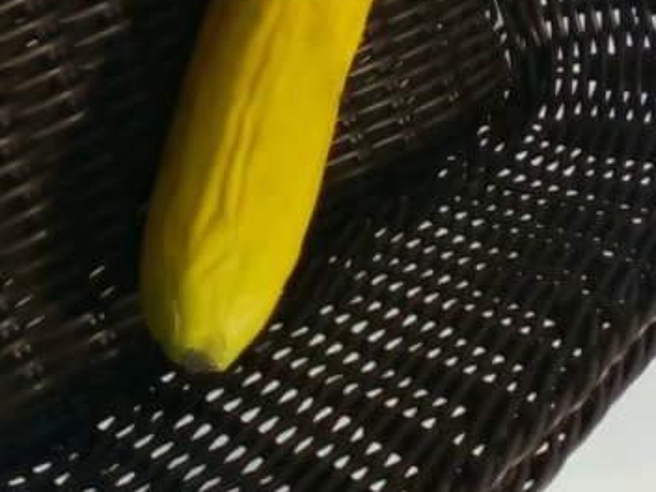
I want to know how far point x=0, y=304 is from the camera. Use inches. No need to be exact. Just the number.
6
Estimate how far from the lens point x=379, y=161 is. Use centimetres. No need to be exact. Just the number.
21
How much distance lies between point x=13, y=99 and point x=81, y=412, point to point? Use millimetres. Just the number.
58
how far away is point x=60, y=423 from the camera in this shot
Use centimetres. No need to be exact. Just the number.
17
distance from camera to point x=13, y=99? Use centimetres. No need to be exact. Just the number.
16
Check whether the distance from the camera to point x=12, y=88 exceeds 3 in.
yes
